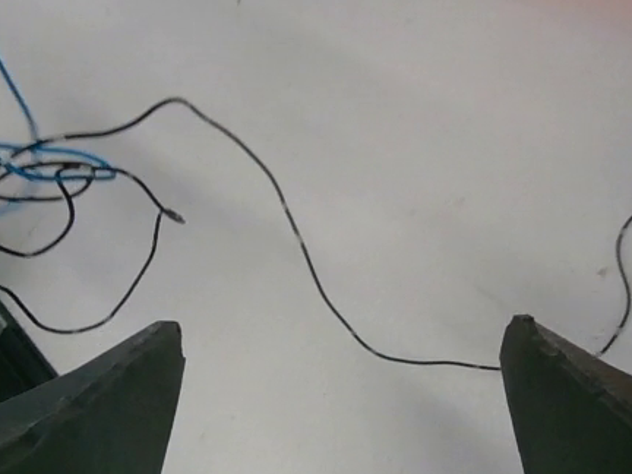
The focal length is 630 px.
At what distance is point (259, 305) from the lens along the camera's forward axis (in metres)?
0.357

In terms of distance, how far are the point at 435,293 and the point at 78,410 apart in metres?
0.237

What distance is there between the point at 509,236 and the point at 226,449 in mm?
187

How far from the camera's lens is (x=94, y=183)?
45.4cm

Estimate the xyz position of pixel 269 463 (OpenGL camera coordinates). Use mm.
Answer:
(-23, -117, -325)

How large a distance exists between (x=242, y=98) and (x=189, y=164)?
5.4 cm

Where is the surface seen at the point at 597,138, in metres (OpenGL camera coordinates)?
(0.135, 0.047, -0.298)

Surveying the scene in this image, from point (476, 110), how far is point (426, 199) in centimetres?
5.5

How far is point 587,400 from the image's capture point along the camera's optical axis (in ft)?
0.314

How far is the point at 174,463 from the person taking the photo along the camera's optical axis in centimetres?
35.1

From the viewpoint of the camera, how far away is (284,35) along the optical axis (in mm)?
413

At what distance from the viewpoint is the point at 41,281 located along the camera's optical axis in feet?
1.470

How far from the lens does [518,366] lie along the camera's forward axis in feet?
0.444

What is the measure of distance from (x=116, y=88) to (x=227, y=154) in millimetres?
128

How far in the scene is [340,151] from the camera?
364 mm

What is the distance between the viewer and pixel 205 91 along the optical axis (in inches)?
16.93

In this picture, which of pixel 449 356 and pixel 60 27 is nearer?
pixel 449 356

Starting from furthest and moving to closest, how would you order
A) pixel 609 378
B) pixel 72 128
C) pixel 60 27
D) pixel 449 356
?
pixel 60 27 > pixel 72 128 > pixel 449 356 > pixel 609 378

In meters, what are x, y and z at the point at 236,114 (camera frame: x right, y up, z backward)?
(-0.050, 0.078, -0.410)

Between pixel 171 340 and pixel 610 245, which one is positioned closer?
pixel 171 340

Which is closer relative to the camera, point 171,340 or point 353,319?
point 171,340

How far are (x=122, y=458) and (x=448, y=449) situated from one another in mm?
208

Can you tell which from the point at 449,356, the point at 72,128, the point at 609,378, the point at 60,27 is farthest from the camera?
the point at 60,27
